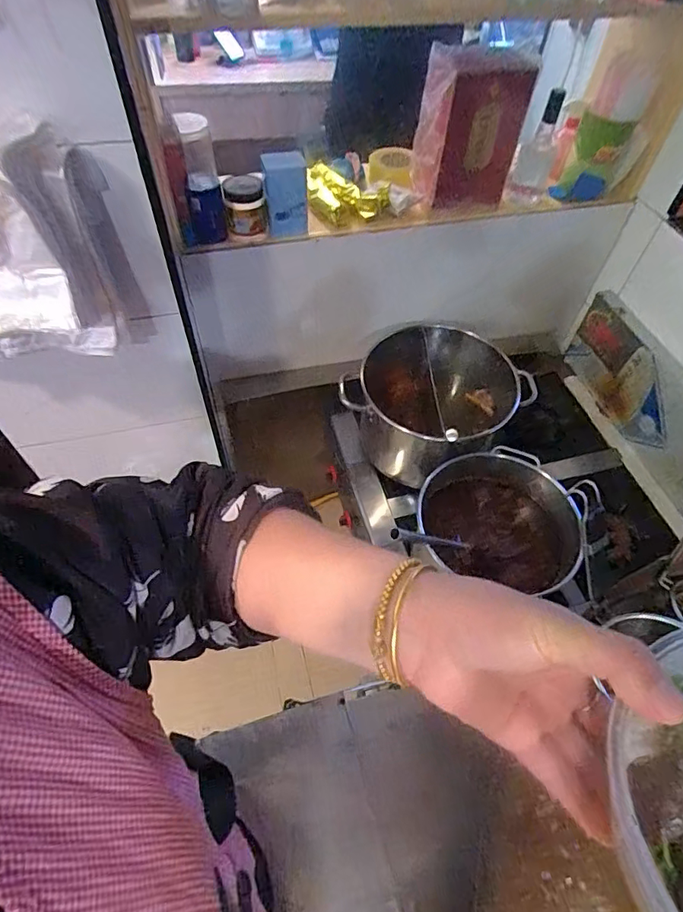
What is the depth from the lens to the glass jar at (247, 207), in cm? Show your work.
Opposite edges: (240, 175), (249, 239)
Real size across the view ≈ 13.4 cm
Size in pixels = √((249 − 240)² + (239 − 175)²) = 65 px
Focal length ≈ 500 px
Depth = focal length × real size / size in pixels = 500 × 13.4 / 65 = 103.1 cm
